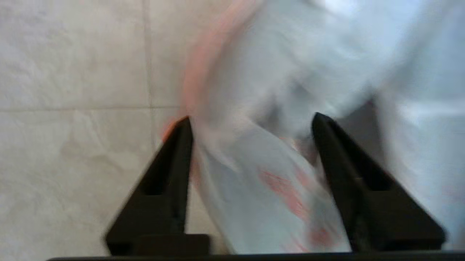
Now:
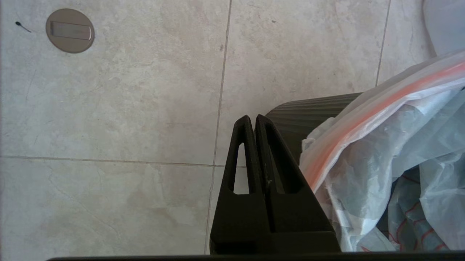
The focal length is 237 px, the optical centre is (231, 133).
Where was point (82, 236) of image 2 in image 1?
[18, 191]
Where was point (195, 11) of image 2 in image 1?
out of view
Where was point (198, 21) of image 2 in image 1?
out of view
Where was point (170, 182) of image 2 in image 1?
[106, 128]
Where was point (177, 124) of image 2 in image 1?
[100, 63]
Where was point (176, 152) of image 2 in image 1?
[106, 94]
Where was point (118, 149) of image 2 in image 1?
[35, 96]
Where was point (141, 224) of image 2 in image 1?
[82, 173]
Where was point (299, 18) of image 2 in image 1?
out of view
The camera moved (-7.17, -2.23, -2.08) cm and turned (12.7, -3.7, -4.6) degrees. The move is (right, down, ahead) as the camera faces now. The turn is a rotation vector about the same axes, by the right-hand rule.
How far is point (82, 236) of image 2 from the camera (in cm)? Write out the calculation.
In image 1: (18, 191)
Lens distortion: small
With the camera's turn undone = (18, 191) rotated by (-12.7, 3.7, 4.6) degrees = (24, 228)
Disparity in x = 24 - 82 = -58 px
Pixels from centre = 24 - 231 = -207 px
Depth = (focal length * move right - pixels from centre * move ahead) / disparity = (237 * (-7.17) - (-207) * (-2.08)) / (-58) = (-1699.29 - 430.56) / (-58) = -2129.85 / (-58) = 36.7 cm
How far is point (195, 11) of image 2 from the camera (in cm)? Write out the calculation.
In image 1: out of view, so can't triangulate
Depth ≈ 37.2 cm
